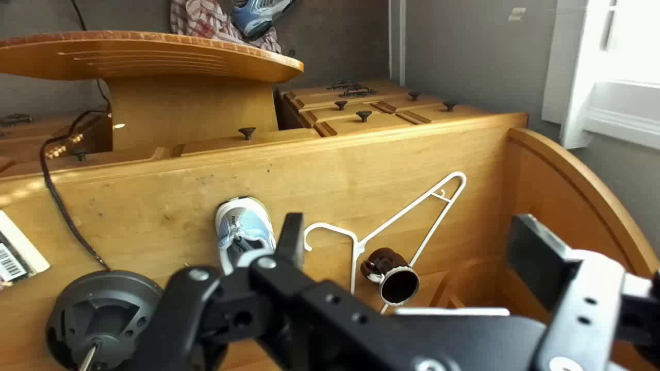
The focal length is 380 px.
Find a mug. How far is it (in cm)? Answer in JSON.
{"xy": [385, 269], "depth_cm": 64.4}
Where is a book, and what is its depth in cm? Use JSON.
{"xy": [23, 263], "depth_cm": 53.2}
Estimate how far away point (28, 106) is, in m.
1.13
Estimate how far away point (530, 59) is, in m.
0.70
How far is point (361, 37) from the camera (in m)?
1.38
